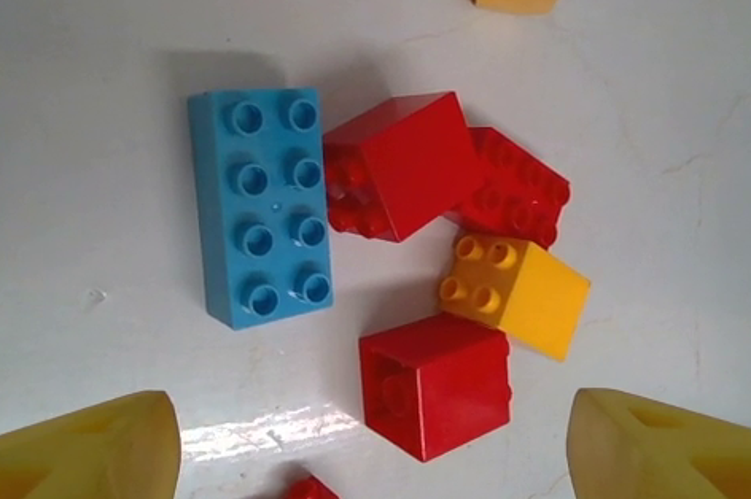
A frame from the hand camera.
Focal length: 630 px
If this image were shown on a transparent display and viewed from its front, is the long blue brick seen at (256, 139) to the right or left of the yellow lego seen at (508, 285)? Return JSON.
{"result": "left"}
If the image were rotated 180 degrees, which side of the long blue brick seen at (256, 139) would the yellow lego seen at (508, 285) be on, right or left? Return JSON.
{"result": "left"}
After rotating the image 180 degrees, would the yellow lego seen at (508, 285) be shown higher than the long blue brick seen at (256, 139)? Return JSON.
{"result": "yes"}
